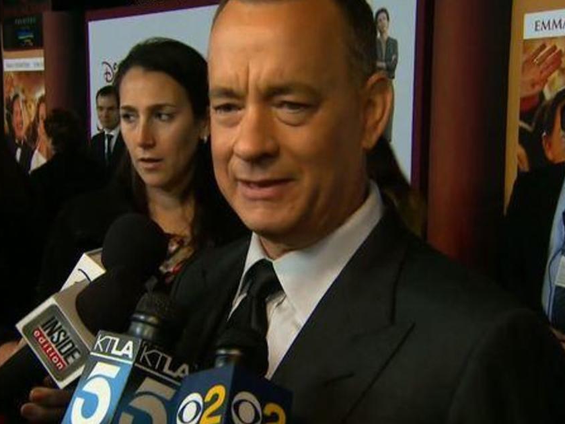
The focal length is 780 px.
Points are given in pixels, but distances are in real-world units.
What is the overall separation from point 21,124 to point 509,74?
73.6 inches

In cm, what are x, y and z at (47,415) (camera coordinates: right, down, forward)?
(-32, 27, 103)

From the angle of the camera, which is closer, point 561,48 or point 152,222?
point 152,222

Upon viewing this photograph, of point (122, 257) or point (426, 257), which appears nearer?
point (426, 257)

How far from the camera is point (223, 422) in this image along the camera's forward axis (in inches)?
26.5

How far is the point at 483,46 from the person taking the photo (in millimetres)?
1612

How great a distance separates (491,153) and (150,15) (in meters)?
1.05

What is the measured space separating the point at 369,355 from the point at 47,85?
2.06 metres

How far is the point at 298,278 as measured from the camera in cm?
96

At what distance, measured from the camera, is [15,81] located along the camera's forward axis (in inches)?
111

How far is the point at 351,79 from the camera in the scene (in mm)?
923

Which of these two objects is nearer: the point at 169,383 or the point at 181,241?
the point at 169,383

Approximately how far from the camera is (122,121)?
5.82ft

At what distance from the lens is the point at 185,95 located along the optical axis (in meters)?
1.71

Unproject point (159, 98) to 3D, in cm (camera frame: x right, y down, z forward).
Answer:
(-27, -25, 170)

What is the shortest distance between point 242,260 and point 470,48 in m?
0.76

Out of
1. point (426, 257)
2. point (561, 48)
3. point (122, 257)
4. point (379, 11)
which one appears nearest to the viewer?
point (426, 257)

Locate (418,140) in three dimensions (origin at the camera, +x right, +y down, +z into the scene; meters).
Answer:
(0.30, -0.16, 1.73)

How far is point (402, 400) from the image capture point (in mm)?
831

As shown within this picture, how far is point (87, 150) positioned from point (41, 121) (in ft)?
0.91

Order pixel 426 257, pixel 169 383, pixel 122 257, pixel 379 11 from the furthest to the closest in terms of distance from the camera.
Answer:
pixel 379 11, pixel 122 257, pixel 426 257, pixel 169 383

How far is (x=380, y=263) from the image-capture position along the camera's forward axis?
3.09ft

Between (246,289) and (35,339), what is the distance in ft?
0.96
